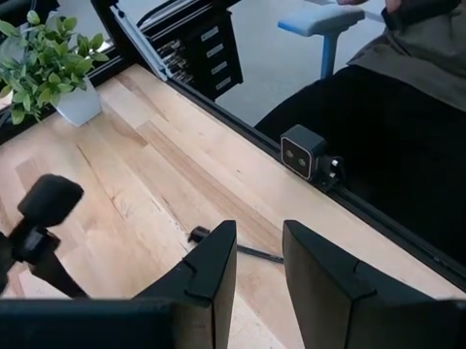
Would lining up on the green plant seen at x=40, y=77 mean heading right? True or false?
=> False.
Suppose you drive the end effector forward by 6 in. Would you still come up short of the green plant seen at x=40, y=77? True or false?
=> True.
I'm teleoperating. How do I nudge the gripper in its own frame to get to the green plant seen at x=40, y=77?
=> Left: 10.8 in, up: 1.5 in, forward: 13.8 in.
